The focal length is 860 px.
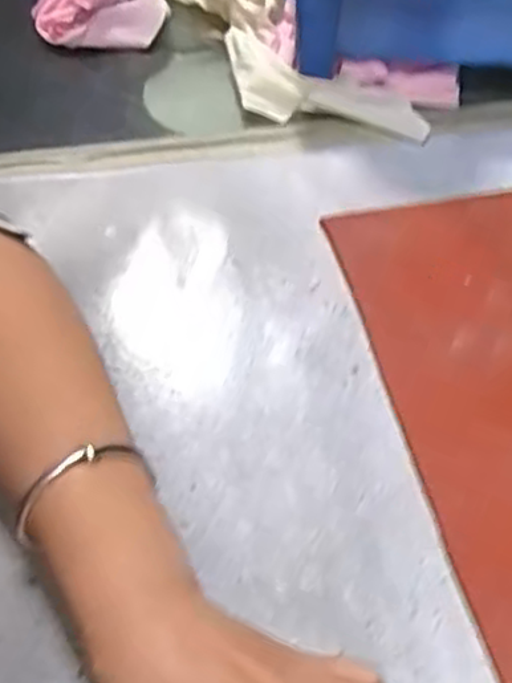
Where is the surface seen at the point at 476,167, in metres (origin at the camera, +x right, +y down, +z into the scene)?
(0.152, -0.118, 0.589)

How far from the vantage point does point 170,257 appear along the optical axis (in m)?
0.538

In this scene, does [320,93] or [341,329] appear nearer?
[341,329]

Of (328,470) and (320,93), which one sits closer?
(328,470)

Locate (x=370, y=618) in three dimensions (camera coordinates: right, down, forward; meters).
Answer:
(0.053, 0.128, 0.382)

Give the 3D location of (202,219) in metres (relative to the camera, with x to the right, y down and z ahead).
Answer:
(-0.033, -0.076, 0.559)

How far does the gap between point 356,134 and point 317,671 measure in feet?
1.302

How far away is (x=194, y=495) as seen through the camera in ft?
1.389

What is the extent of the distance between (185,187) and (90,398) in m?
0.239

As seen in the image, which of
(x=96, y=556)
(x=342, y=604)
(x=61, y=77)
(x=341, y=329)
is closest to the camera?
(x=96, y=556)

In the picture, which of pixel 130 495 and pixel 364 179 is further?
pixel 364 179

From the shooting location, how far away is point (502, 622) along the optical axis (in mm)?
374

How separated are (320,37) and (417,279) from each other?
201 mm

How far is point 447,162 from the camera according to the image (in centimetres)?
59.4

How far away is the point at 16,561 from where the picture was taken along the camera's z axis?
1.308 ft

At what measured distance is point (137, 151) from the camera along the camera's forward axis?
0.593 meters

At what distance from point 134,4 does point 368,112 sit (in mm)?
194

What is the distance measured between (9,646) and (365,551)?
0.165m

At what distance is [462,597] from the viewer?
0.387 metres

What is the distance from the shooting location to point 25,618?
15.09 inches

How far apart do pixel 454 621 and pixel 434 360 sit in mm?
155

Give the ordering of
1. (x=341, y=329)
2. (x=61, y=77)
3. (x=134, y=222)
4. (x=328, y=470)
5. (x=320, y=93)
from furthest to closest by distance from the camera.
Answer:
1. (x=61, y=77)
2. (x=320, y=93)
3. (x=134, y=222)
4. (x=341, y=329)
5. (x=328, y=470)

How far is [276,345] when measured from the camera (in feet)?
1.606
